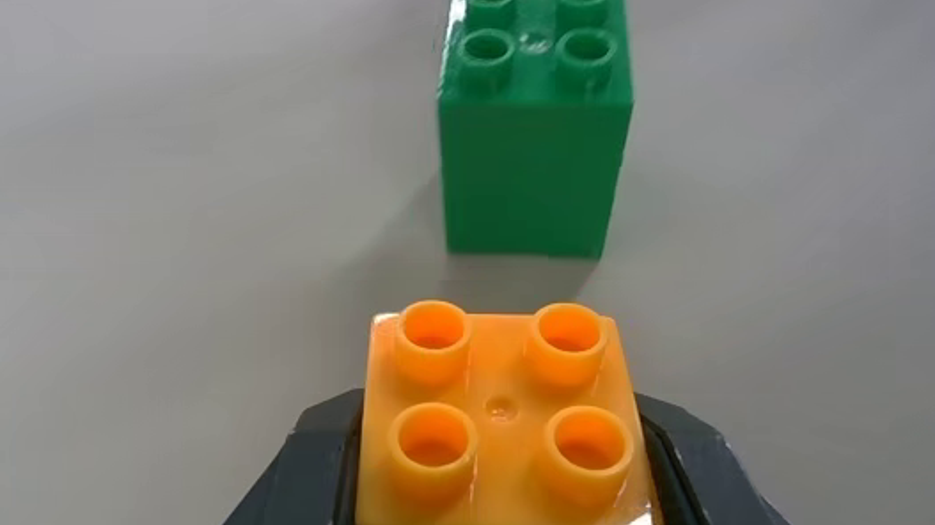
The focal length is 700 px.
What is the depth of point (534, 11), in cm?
12.6
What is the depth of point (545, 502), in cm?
7.1
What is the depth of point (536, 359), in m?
0.081
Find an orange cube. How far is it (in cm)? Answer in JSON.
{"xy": [504, 470], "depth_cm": 7.4}
